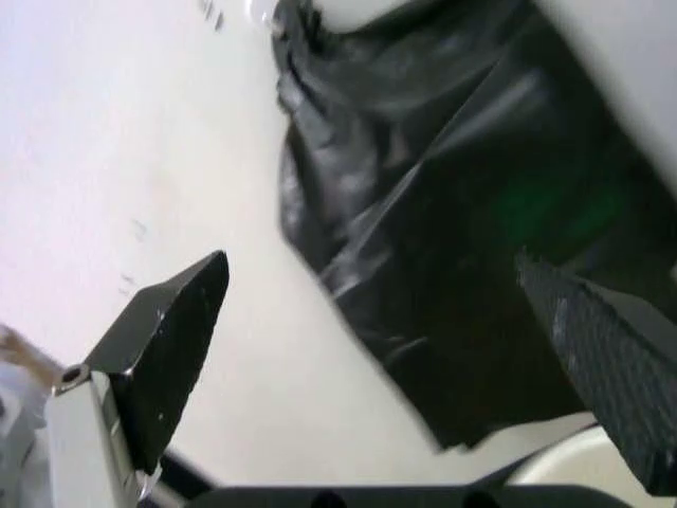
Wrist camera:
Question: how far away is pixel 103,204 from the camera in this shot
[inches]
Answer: around 20 in

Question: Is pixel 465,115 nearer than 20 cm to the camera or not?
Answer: no

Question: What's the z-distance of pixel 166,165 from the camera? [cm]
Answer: around 45 cm

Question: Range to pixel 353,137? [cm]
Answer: around 33 cm

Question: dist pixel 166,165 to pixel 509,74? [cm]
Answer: around 40 cm

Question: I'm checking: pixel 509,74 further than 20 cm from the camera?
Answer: yes

